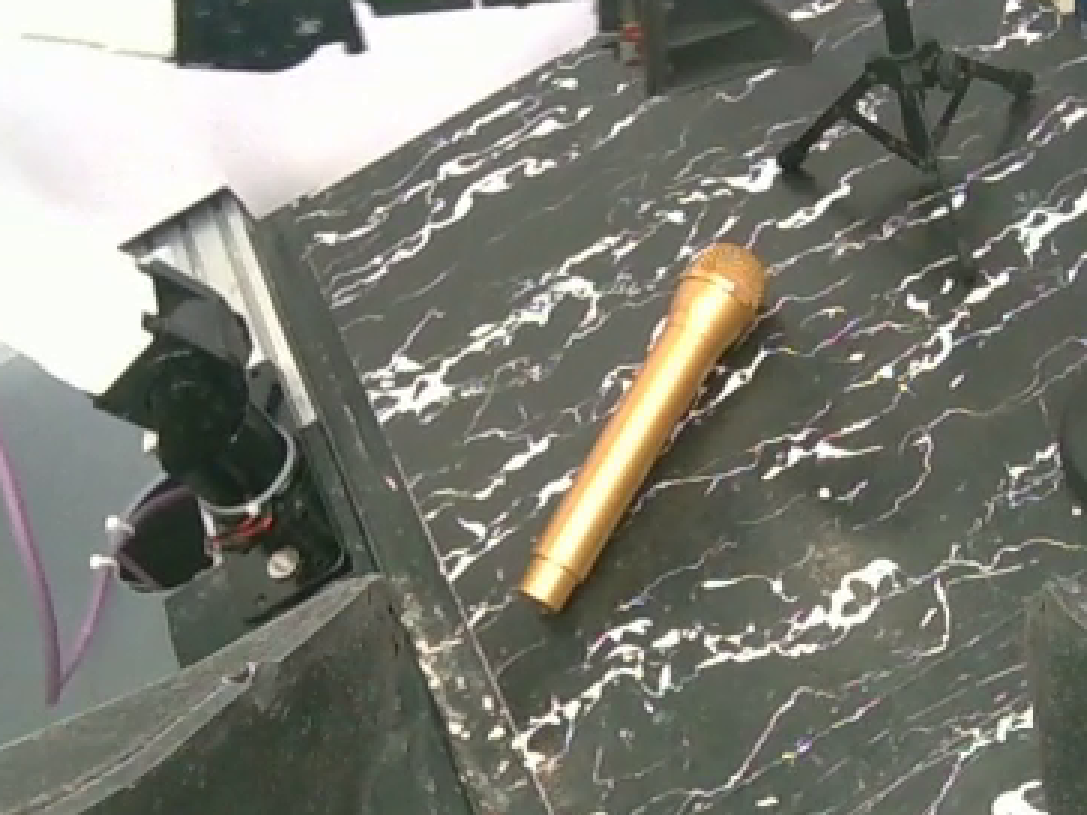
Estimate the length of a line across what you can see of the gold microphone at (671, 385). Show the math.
Actual size ≈ 23.1 cm
Endpoints: (549, 611), (745, 250)
Apparent size = √((745 − 549)² + (611 − 250)²) = 411 px
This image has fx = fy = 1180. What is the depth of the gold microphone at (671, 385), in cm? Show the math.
Distance from the camera = focal length × actual size ÷ apparent size = 1180 × 23.1 ÷ 411 = 66.3 cm
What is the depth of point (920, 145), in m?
0.698
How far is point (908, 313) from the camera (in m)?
0.666
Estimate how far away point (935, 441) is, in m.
0.612
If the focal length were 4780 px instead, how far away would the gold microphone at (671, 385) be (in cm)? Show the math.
Distance from the camera = focal length × actual size ÷ apparent size = 4780 × 23.1 ÷ 411 = 268.7 cm
